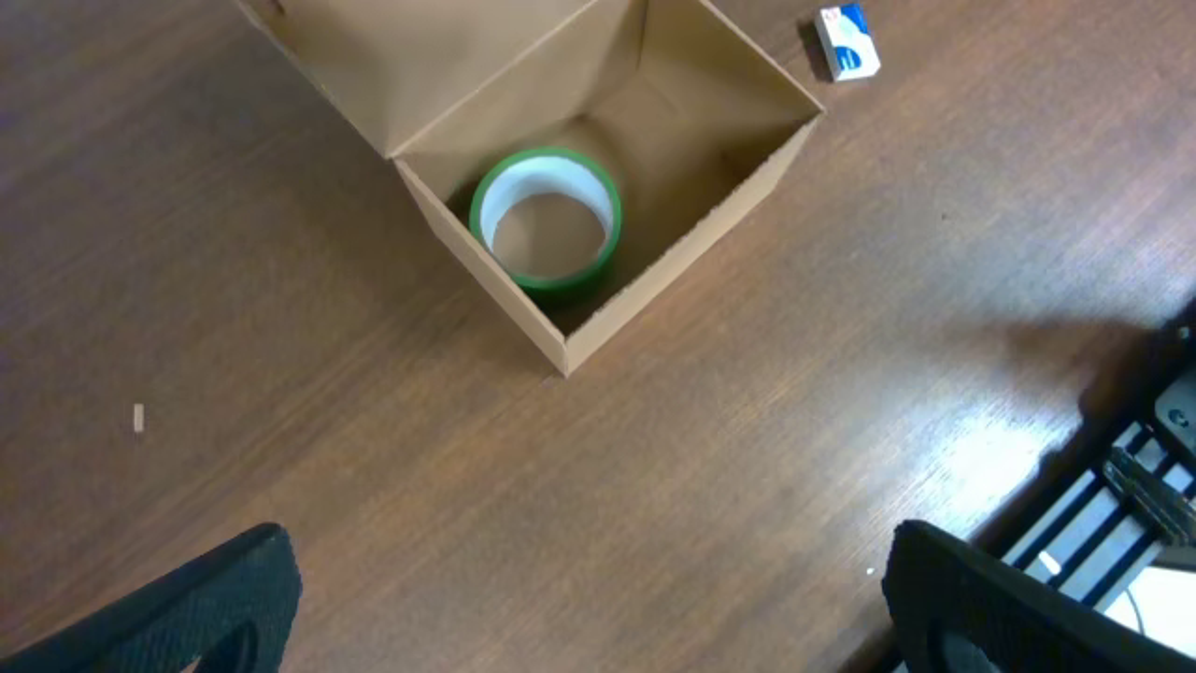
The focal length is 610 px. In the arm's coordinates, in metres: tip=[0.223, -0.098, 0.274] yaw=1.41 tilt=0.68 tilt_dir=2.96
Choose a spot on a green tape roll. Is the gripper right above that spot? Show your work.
Green tape roll: pixel (537, 171)
Going straight down, the gripper lands at: (590, 497)
Error right in the image ≈ -0.036 m
Error up in the image ≈ 0.203 m
Image right, in the arm's axes = (cos(yaw), sin(yaw)) = (cos(1.41), sin(1.41)) = (0.160, 0.987)
Image up, in the arm's axes = (-sin(yaw), cos(yaw)) = (-0.987, 0.160)
Move = error right × image right + error up × image up = -0.036 × (0.160, 0.987) + 0.203 × (-0.987, 0.160) = (-0.206, -0.003) m
New position = tip + move = (0.223, -0.098) + (-0.206, -0.003) = (0.017, -0.101) m
Distance to move = √((-0.206)² + (-0.003)²) = 0.206 m
Lined up (within 0.02 m)? 0.206 ≥ 0.02, so no
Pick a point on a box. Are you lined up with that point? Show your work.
Box: pixel (468, 81)
Going straight down, the gripper lands at: (590, 497)
Error right in the image ≈ -0.068 m
Error up in the image ≈ 0.217 m
Image right, in the arm's axes = (cos(yaw), sin(yaw)) = (cos(1.41), sin(1.41)) = (0.160, 0.987)
Image up, in the arm's axes = (-sin(yaw), cos(yaw)) = (-0.987, 0.160)
Move = error right × image right + error up × image up = -0.068 × (0.160, 0.987) + 0.217 × (-0.987, 0.160) = (-0.225, -0.032) m
New position = tip + move = (0.223, -0.098) + (-0.225, -0.032) = (-0.002, -0.130) m
Distance to move = √((-0.225)² + (-0.032)²) = 0.227 m
Lined up (within 0.02 m)? 0.227 ≥ 0.02, so no
